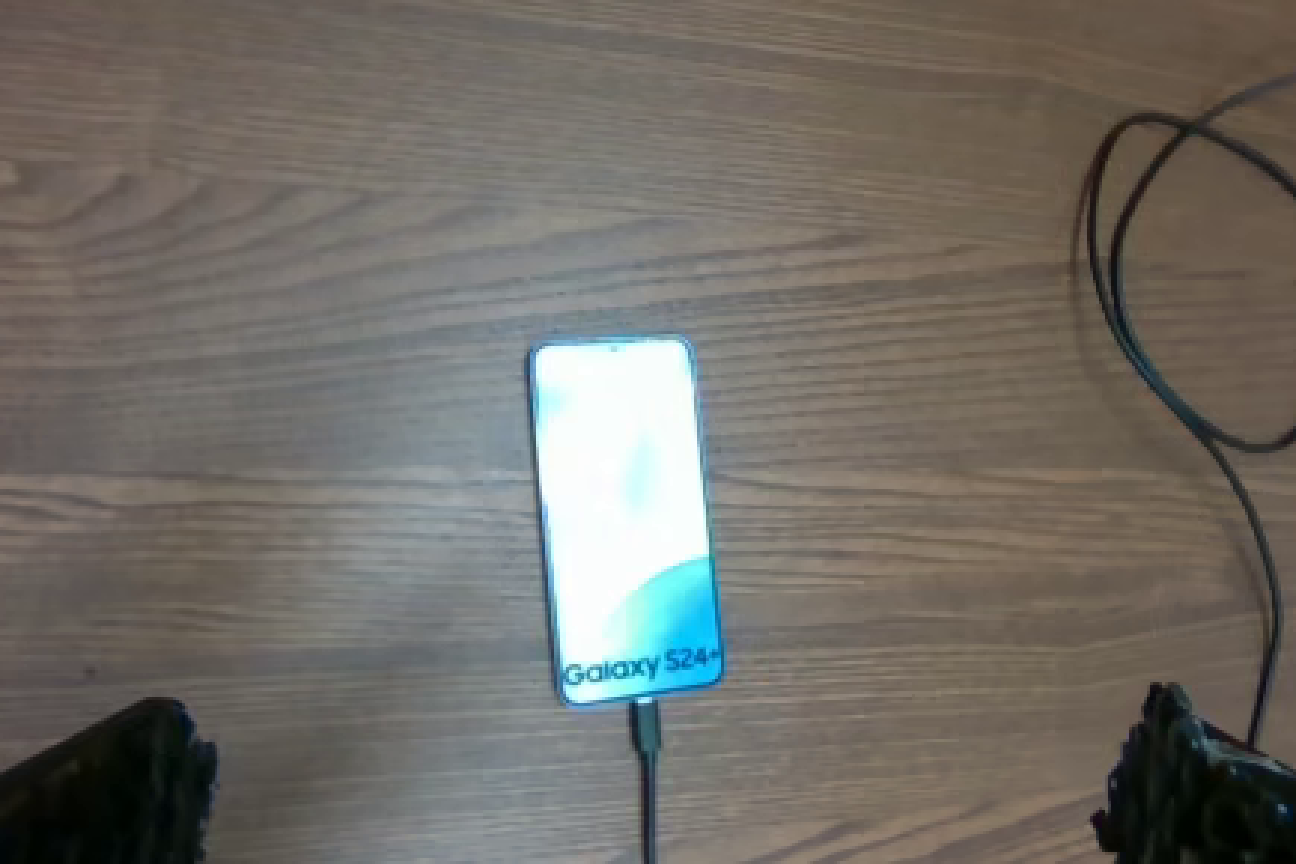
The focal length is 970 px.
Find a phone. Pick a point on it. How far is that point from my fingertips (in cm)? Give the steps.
Where the fingertips would meet: at (665, 756), depth ≈ 9.5 cm
Phone: at (618, 382), depth ≈ 43.4 cm
Ahead = object depth − fingertip depth = 43.4 − 9.5 = 33.9 cm
Right of the fingertips ≈ -2.5 cm
Down from the fingertips ≈ -4.7 cm
Total distance = √(ahead² + right² + down²) = √(33.9² + (-2.5)² + (-4.7)²) = 34.3 cm
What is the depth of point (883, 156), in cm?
50.6
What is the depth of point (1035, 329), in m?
0.521
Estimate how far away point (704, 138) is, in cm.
47.5
